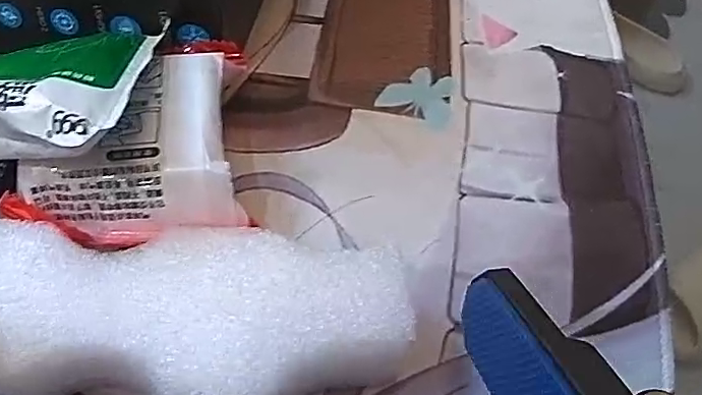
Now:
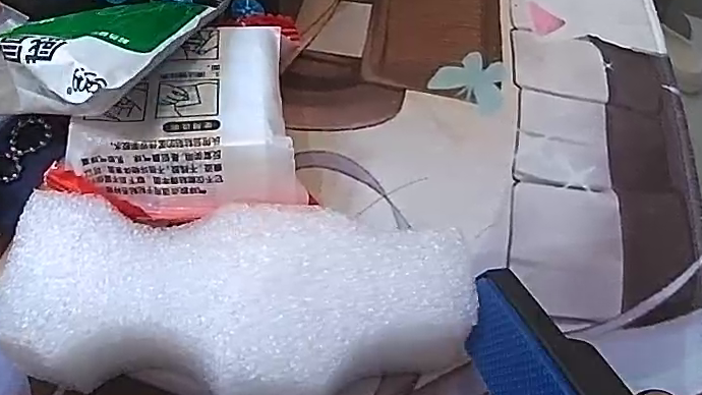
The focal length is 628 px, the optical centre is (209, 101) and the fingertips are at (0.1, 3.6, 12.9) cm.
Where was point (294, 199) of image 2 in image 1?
[234, 221]
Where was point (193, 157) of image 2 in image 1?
[135, 183]
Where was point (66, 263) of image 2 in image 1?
[19, 287]
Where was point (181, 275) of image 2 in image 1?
[126, 297]
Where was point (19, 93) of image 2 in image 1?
out of view
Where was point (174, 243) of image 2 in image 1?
[120, 267]
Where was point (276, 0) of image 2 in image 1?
[219, 26]
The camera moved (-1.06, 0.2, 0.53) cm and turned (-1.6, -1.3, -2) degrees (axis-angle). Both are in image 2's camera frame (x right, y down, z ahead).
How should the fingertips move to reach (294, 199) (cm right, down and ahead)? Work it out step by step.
In image 1: (234, 221)
Lens distortion: small
Without the rotation = (234, 221) rotated by (1.6, 1.3, 2) degrees = (244, 204)
Shift in x = 244 - 294 = -50 px
Pixels from centre = 244 - 209 = 35 px
Depth = (focal length · move right - pixels from centre · move ahead) / shift = (628 · (-1.06) - 35 · 0.53) / (-50) = (-665.68 - 18.55) / (-50) = -684.23 / (-50) = 13.7 cm
Right of the camera = (x - centre x) · depth / focal length = (294 - 209) · 13.7 / 628 = 1.9 cm
Down from the camera = (y - centre y) · depth / focal length = (199 - 101) · 13.7 / 628 = 2.1 cm
From the fingertips = (right, down, depth) - fingertips = (1.9, 2.1, 13.7) - (0.1, 3.6, 12.9) = (1.8, -1.5, 0.8) cm
Between the fingers? maybe
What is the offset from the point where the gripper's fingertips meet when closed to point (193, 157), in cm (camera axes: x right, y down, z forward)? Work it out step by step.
In image 1: (135, 183)
Lens distortion: small
Without the rotation = (135, 183) rotated by (1.6, 1.3, 2) degrees = (147, 163)
Shift in x = 147 - 193 = -46 px
Pixels from centre = 147 - 209 = -62 px
Depth = (focal length · move right - pixels from centre · move ahead) / shift = (628 · (-1.06) - (-62) · 0.53) / (-46) = (-665.68 - (-32.86)) / (-46) = -632.82 / (-46) = 13.8 cm
Right of the camera = (x - centre x) · depth / focal length = (193 - 209) · 13.8 / 628 = -0.4 cm
Down from the camera = (y - centre y) · depth / focal length = (157 - 101) · 13.8 / 628 = 1.2 cm
From the fingertips = (right, down, depth) - fingertips = (-0.4, 1.2, 13.8) - (0.1, 3.6, 12.9) = (-0.5, -2.4, 0.9) cm
Between the fingers? no
